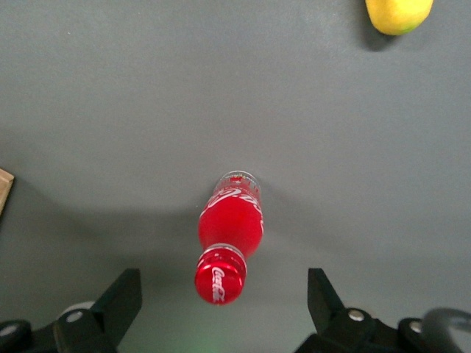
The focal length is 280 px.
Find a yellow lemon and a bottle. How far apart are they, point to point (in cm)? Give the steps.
Yellow lemon: at (394, 18), depth ~ 25.8 cm
Bottle: at (231, 218), depth ~ 19.8 cm
Gap across the image ~ 23.0 cm
Depth gap = 25.8 - 19.8 = 6.0 cm
Distance = sqrt(gap across the image**2 + depth gap**2) = sqrt(23.0**2 + 6.0**2) = 23.8 cm
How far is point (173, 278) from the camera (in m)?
0.360
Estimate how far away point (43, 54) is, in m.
0.305
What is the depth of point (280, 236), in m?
0.346
